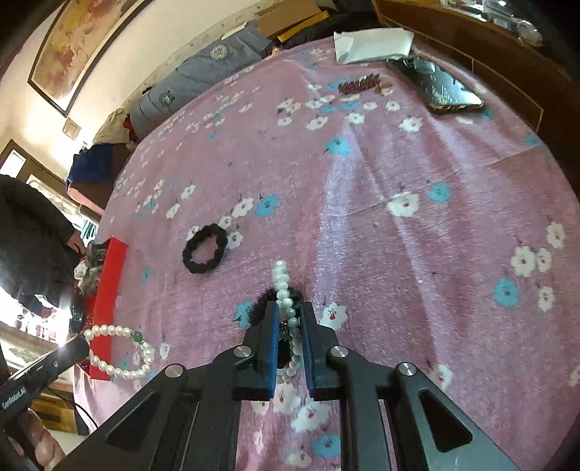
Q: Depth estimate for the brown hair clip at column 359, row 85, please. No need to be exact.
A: About 9 in.
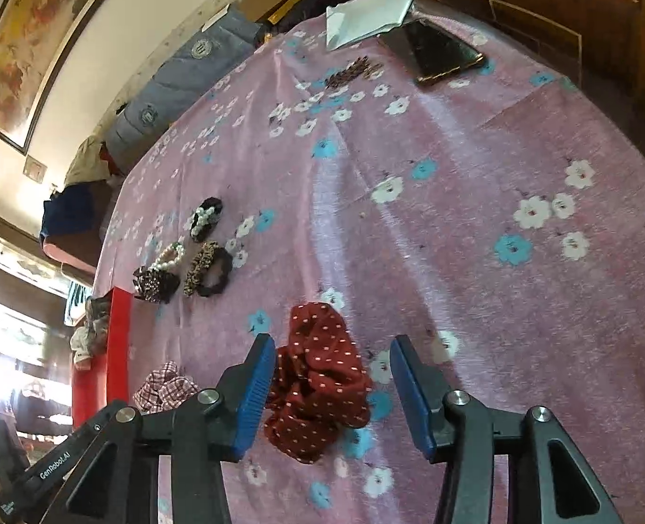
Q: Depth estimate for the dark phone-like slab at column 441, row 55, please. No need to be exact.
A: About 9 in.
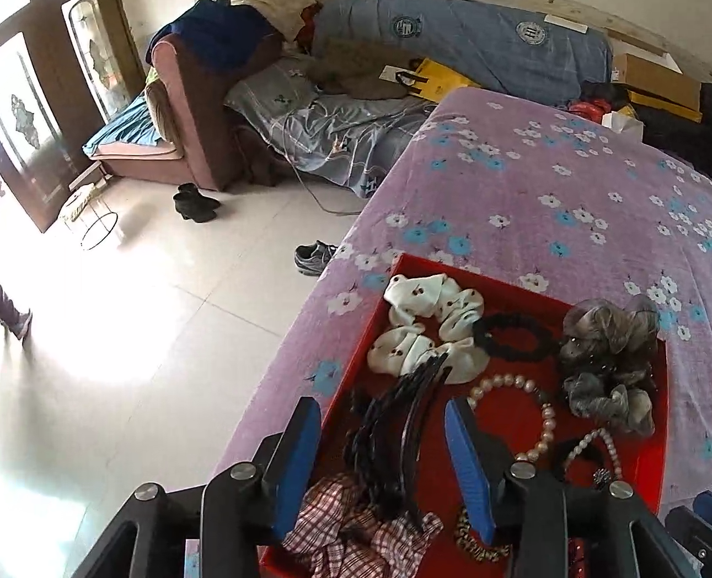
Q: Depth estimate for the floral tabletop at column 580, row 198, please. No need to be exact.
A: About 13 in.
